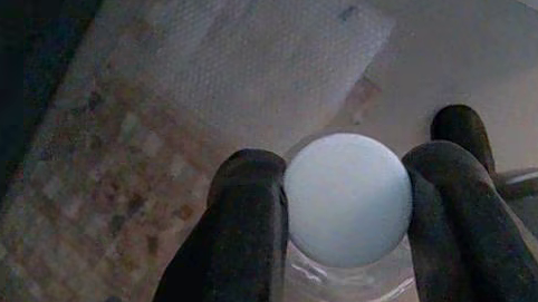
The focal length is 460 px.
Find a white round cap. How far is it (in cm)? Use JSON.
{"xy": [347, 186], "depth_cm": 9.1}
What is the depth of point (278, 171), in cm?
9.1
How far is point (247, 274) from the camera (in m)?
0.061
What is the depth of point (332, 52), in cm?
61.3
